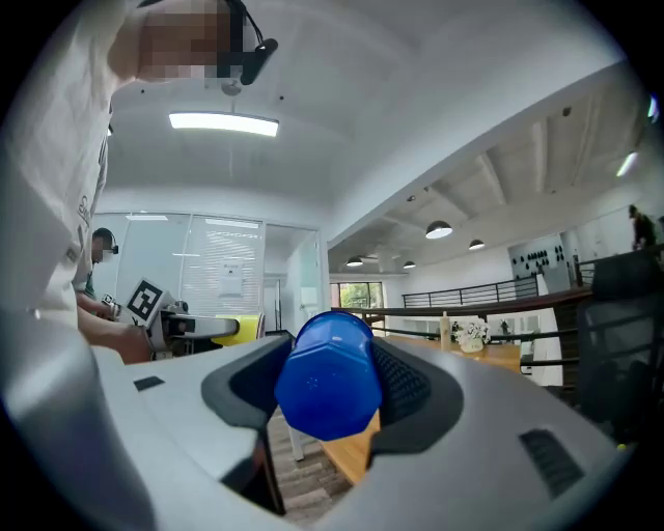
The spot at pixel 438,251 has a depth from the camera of 625.0 cm.
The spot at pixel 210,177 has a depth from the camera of 210.7 cm.
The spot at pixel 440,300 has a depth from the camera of 632.6 cm.
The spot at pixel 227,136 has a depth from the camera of 178.9 cm.
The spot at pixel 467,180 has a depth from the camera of 323.6 cm.
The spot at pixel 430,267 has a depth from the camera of 689.1 cm.
